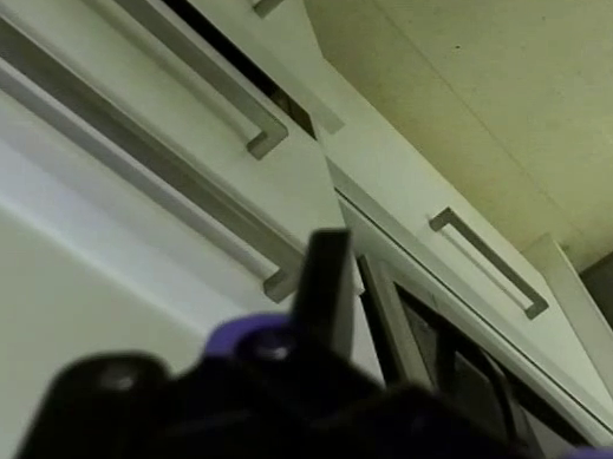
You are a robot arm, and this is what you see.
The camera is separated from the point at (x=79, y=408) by 0.108 m.
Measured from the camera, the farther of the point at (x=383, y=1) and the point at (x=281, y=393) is the point at (x=383, y=1).
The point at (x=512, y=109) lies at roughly 1.478 m from the camera.
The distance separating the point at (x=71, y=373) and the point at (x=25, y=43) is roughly 0.365 m.
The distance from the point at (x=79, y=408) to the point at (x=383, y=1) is 1.282 m.
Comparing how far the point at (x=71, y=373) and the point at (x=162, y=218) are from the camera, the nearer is the point at (x=71, y=373).
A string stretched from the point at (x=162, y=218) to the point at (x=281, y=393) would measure 0.377 m.
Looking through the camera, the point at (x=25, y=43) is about 0.446 m away.
